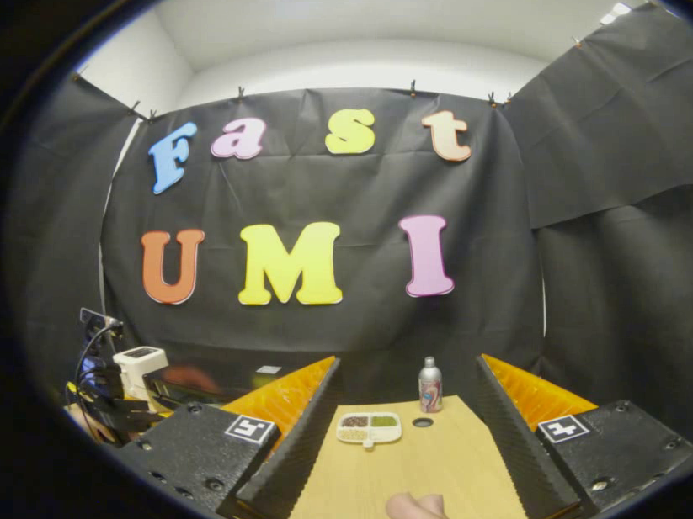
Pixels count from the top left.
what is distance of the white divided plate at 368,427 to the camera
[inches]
22.4 inches
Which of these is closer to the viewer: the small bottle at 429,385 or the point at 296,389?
the point at 296,389
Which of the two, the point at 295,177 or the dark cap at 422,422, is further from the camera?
the point at 295,177
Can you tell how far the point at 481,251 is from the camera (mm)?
950 millimeters
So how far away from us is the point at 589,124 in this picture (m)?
0.503 meters
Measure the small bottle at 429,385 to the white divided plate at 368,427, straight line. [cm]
22.3 centimeters
